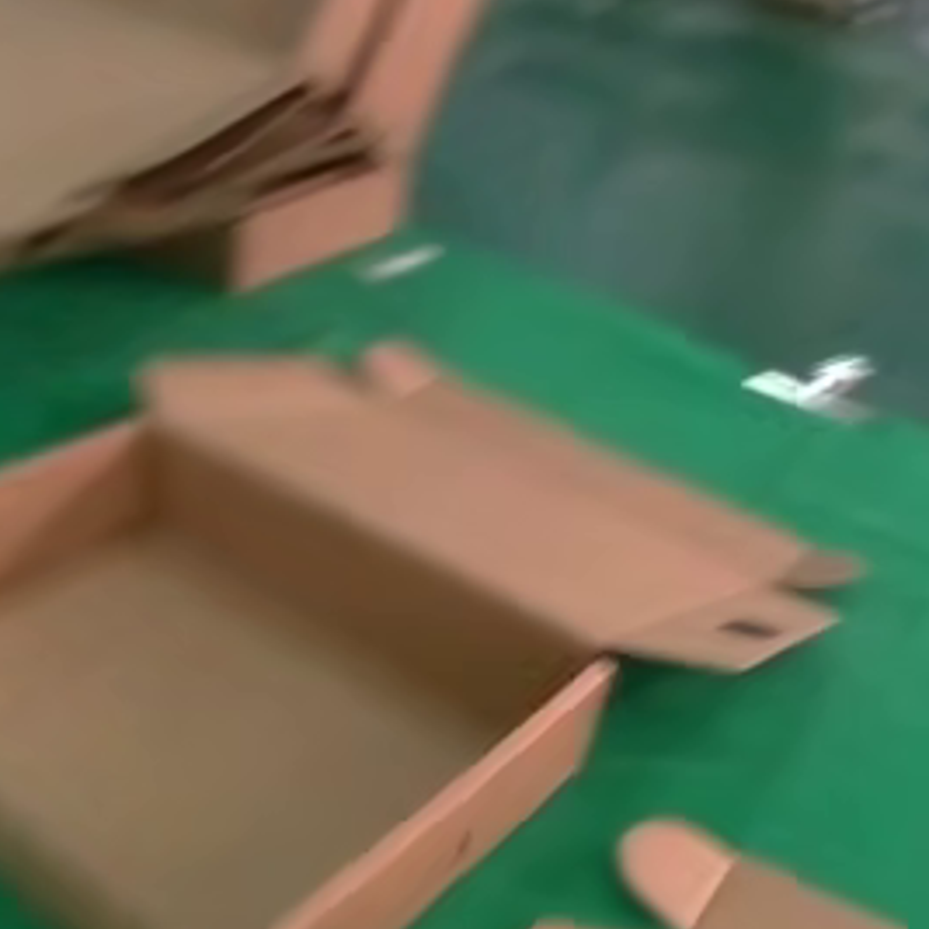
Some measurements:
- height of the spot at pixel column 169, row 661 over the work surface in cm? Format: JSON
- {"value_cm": 0.0}
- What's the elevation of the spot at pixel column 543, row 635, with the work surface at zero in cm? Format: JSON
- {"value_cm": 4.8}
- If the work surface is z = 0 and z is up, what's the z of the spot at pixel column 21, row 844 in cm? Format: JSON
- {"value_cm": 3.4}
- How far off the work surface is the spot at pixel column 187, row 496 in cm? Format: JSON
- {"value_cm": 2.5}
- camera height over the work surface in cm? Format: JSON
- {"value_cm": 35.6}
